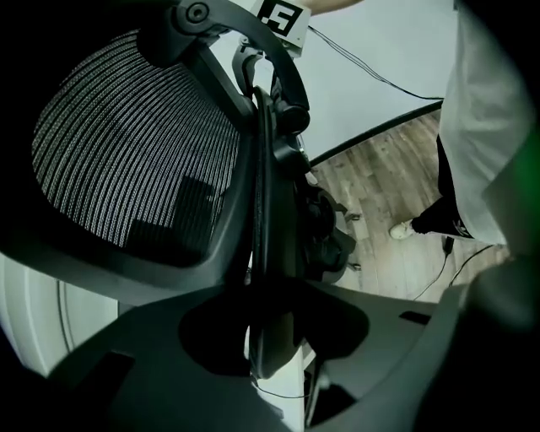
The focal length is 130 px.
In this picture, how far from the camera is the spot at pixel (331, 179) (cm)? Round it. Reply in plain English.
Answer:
The camera sees the spot at pixel (331, 179) at a depth of 102 cm.
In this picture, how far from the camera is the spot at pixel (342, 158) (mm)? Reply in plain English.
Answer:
Measured from the camera, the spot at pixel (342, 158) is 974 mm away.
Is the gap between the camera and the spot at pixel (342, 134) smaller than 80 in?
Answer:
yep
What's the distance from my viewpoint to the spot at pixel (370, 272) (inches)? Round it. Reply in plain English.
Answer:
The z-distance from the camera to the spot at pixel (370, 272) is 27 in.
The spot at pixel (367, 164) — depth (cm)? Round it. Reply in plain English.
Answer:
The spot at pixel (367, 164) lies at roughly 82 cm from the camera.
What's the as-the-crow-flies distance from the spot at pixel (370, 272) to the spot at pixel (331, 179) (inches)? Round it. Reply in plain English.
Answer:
The spot at pixel (331, 179) lies at a distance from the spot at pixel (370, 272) of about 31 in.
